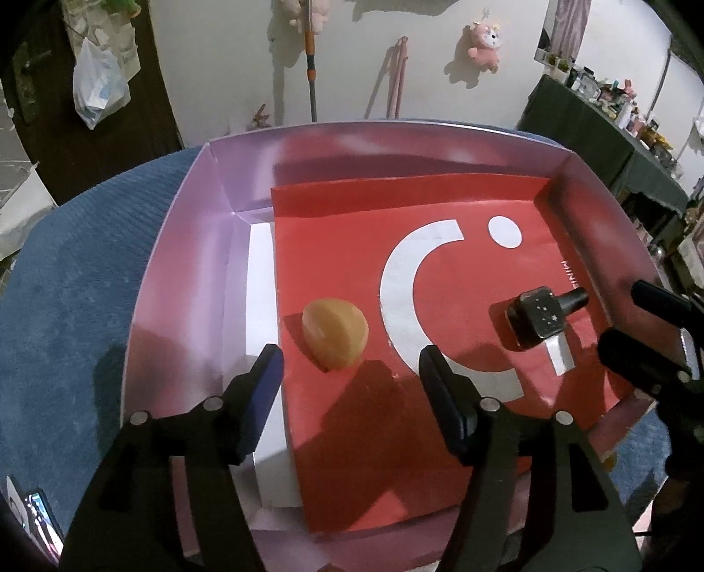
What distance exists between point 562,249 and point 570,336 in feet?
0.278

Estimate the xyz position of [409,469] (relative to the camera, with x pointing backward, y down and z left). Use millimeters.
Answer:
(-111, 96, -31)

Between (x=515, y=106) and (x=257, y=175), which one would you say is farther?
(x=515, y=106)

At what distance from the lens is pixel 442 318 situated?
0.519 feet

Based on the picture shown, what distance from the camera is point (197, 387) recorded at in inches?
4.37

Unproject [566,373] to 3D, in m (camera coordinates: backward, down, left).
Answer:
(-0.135, 0.065, -0.151)

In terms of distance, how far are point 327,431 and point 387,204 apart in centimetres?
15.8

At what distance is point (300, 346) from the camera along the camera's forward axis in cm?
14.7

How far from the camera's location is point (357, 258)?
0.177 m

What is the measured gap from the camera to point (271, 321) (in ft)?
0.507

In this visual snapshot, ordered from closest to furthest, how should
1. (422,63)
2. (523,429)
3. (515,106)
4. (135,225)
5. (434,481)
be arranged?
(523,429)
(434,481)
(135,225)
(422,63)
(515,106)

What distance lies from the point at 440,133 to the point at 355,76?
1.108 m

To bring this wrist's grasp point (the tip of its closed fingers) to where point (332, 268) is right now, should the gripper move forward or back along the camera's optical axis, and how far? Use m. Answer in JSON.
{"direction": "forward", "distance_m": 0.043}

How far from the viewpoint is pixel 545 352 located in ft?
0.478

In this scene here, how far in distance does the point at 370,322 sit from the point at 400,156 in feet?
0.386

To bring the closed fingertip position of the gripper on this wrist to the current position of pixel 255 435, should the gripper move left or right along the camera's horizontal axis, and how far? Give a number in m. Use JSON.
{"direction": "left", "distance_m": 0.030}

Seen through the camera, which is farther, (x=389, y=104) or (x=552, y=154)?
(x=389, y=104)

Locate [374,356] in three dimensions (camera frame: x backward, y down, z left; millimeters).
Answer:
(-145, 42, -14)

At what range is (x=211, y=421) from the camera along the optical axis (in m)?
0.064

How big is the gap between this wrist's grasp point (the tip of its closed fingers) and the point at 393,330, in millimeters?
35

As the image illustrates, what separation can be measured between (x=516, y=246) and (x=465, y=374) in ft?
0.387

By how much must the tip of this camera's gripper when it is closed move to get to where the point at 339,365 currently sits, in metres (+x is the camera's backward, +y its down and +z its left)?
(-0.004, 0.009, 0.005)

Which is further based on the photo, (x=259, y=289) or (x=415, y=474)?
(x=259, y=289)

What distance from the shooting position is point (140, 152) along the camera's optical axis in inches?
28.99

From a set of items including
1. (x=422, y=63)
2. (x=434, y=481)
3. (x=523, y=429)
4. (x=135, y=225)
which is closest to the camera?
(x=523, y=429)

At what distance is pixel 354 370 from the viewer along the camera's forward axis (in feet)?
0.462

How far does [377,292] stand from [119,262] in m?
0.217
